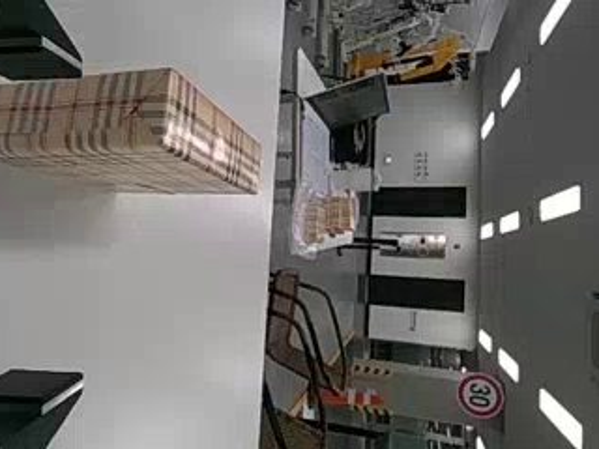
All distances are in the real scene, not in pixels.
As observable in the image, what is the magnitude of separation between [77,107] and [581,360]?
17.173 feet

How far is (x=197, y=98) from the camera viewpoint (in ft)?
0.548

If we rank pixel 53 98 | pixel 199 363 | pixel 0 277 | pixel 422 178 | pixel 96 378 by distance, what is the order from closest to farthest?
1. pixel 53 98
2. pixel 0 277
3. pixel 96 378
4. pixel 199 363
5. pixel 422 178

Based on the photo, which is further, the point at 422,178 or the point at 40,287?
the point at 422,178

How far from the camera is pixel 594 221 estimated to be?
4089mm

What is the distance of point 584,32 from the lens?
4485 mm

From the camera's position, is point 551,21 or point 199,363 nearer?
point 199,363

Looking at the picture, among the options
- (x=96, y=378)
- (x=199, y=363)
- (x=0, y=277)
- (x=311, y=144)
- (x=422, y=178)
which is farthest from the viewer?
(x=422, y=178)

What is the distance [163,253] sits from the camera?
0.330 meters

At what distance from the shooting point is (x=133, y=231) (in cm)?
29.2

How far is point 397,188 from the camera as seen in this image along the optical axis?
32.005ft

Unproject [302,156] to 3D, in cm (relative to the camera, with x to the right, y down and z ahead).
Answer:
(0.7, -19.5, 115.9)

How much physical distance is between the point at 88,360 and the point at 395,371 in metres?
8.367

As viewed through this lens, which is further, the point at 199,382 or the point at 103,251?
the point at 199,382

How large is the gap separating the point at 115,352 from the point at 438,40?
6765 millimetres

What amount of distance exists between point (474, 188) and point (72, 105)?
1000.5cm

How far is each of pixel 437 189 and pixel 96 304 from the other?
986.8 cm

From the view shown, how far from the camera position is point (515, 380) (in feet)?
21.232

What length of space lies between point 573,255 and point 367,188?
13.304ft

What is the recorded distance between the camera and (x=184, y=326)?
0.361 meters

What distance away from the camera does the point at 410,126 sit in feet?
31.448

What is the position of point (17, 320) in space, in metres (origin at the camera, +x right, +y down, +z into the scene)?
(-0.146, 0.050, 0.201)

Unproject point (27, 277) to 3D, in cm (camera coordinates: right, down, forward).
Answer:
(-14.4, 2.8, 20.7)
